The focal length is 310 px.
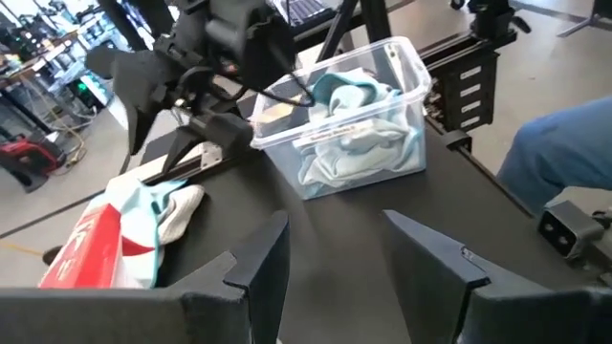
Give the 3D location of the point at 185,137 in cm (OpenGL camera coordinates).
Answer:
(-14.3, 4.4, -35.6)

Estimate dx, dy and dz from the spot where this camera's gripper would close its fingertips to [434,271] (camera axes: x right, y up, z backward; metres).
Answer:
(0.019, -0.003, 0.039)

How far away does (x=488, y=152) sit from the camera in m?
1.488

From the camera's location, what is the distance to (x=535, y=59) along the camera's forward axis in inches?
74.45

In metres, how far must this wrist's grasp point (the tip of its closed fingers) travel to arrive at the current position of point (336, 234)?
0.351

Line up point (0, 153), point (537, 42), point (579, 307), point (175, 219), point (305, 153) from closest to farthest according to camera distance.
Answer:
1. point (579, 307)
2. point (305, 153)
3. point (175, 219)
4. point (537, 42)
5. point (0, 153)

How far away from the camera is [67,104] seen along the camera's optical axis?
442.5cm

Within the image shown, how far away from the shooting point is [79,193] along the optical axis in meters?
2.934

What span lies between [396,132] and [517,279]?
380mm

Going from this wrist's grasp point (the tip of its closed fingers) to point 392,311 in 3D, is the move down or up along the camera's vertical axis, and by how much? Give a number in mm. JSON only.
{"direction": "down", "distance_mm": 136}

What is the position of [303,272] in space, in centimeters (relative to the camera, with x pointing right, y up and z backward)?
(-0.7, -13.4, -42.7)

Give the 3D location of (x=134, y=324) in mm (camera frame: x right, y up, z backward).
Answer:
(-20, -17, -35)

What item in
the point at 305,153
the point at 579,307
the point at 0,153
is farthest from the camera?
the point at 0,153

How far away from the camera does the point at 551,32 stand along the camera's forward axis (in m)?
2.042

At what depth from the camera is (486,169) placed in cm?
44.1

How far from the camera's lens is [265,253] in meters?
0.072

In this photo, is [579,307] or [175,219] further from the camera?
[175,219]

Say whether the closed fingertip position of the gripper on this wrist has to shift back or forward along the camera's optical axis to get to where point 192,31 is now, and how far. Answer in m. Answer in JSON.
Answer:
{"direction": "forward", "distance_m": 0.195}

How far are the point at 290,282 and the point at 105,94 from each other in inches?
217.11

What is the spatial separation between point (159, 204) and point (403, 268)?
58.7 centimetres

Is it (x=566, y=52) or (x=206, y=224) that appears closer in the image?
(x=206, y=224)

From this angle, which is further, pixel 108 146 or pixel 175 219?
pixel 108 146

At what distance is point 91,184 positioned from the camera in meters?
2.986

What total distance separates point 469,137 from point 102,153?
391.7 cm

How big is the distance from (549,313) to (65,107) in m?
5.647

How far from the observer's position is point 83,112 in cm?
463.6

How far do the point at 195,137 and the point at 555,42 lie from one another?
8.020ft
